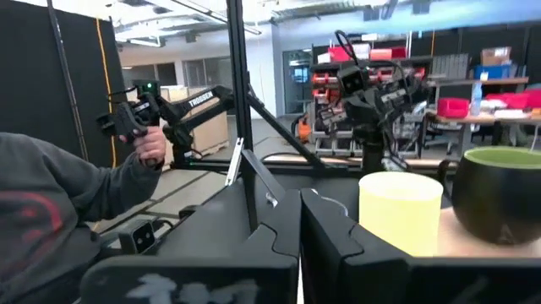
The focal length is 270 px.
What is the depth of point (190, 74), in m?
4.76
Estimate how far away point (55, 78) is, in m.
1.85
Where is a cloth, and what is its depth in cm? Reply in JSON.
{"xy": [61, 193], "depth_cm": 52.6}
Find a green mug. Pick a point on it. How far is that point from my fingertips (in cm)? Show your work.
Where the fingertips would meet: pixel (297, 198), depth ≈ 10.9 cm
Green mug: pixel (494, 198), depth ≈ 29.6 cm
Forward = object depth − fingertip depth = 29.6 − 10.9 = 18.7 cm
Right of the fingertips ≈ 23.4 cm
Down from the fingertips ≈ 3.2 cm
Straight-line distance = √(forward² + right² + down²) = √(18.7² + 23.4² + 3.2²) = 30.1 cm
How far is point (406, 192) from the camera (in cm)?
29.5
